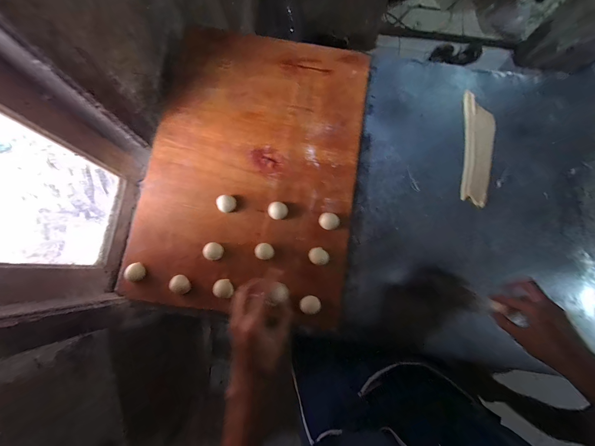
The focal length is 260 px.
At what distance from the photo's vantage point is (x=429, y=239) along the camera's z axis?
0.50m

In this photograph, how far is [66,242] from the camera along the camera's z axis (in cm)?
106.0

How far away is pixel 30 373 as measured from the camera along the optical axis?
0.36 metres

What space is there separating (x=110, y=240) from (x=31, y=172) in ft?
4.78

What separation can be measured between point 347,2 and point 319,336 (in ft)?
5.98

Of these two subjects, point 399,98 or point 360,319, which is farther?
point 399,98

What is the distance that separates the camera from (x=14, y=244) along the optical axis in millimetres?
1219

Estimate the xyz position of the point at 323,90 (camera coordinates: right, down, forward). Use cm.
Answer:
(5.7, -28.7, 55.6)

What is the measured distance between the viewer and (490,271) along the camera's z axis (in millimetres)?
487

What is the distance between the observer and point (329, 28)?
1650 mm

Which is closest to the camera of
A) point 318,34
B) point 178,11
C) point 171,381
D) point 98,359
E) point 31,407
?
point 31,407

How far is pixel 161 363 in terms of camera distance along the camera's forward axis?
957mm

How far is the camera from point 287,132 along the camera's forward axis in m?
0.54

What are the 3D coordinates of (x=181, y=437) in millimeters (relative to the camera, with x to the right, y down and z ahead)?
(-414, 766, 918)

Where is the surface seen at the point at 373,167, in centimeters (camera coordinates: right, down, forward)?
(15.8, -11.6, 53.4)

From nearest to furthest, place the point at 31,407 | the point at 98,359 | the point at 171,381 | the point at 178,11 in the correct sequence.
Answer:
the point at 31,407, the point at 98,359, the point at 178,11, the point at 171,381

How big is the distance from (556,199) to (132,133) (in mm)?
878

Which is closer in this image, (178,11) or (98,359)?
(98,359)

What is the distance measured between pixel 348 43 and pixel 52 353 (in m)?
1.93

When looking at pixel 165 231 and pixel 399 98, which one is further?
pixel 399 98

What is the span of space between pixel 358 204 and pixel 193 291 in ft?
1.19

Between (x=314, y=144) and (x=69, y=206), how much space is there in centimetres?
149.7

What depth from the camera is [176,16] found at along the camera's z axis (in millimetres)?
618
